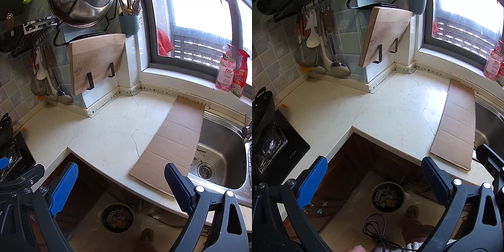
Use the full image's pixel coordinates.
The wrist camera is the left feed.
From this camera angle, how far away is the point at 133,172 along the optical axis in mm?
357

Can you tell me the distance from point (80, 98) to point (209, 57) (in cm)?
85.4

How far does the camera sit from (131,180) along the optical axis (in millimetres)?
344

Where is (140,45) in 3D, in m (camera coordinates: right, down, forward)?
(0.094, -0.498, 0.610)

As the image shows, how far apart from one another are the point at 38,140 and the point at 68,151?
0.225 metres

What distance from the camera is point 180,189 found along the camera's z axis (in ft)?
0.275

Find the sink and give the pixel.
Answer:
(226, 155)

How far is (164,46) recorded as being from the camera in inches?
27.08

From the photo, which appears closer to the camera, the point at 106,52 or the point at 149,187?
the point at 149,187

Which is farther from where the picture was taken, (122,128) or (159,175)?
(122,128)

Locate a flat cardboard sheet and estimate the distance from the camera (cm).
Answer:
(172, 139), 43.7 cm

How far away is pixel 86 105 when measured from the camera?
1.867 ft

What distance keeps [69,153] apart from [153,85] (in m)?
0.625

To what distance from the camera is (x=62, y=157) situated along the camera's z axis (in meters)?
0.448

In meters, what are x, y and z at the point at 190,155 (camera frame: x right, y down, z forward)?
(0.232, 0.103, 0.375)

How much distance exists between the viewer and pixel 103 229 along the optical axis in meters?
0.766

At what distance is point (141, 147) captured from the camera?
0.430 meters

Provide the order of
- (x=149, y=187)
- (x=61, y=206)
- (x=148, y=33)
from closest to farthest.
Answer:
(x=61, y=206) < (x=149, y=187) < (x=148, y=33)

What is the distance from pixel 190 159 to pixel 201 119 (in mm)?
256
